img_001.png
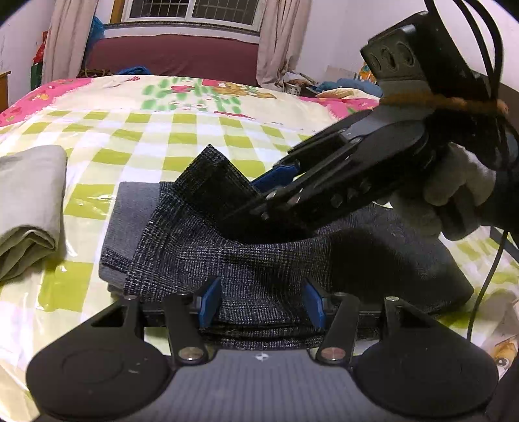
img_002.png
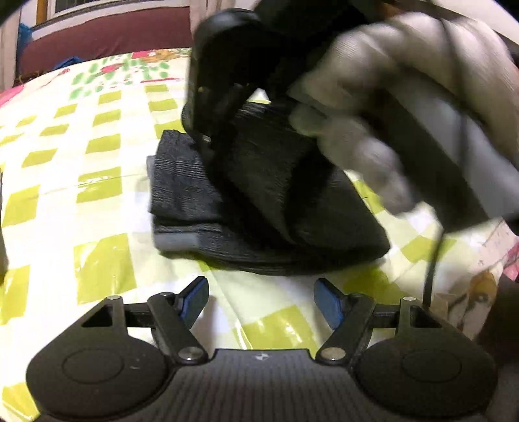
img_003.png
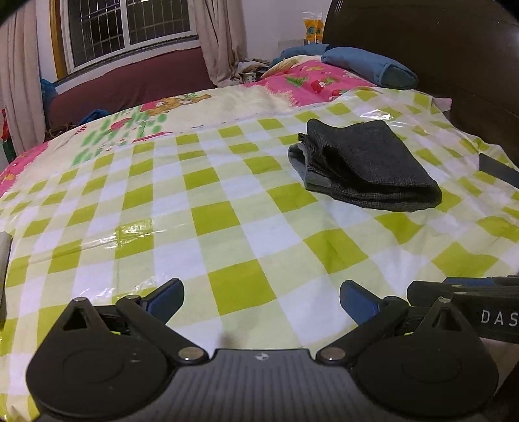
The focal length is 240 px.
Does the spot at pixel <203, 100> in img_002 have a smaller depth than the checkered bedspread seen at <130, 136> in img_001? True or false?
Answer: True.
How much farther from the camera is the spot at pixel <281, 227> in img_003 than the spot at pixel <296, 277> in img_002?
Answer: 0.085 metres.
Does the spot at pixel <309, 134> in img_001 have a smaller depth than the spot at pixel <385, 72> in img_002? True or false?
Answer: False.
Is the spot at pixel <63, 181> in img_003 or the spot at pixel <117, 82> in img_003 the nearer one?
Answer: The spot at pixel <63, 181> in img_003.
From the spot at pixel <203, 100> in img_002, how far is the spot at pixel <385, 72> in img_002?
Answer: 0.095 metres.
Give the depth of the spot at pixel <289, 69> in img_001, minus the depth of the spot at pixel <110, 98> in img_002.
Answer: 1.542 metres.
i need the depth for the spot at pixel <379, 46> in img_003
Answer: 0.800 metres.
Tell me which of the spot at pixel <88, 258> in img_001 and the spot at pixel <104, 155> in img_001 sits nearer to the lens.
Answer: The spot at pixel <88, 258> in img_001.
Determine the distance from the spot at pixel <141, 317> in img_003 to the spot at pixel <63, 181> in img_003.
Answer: 0.596 metres.
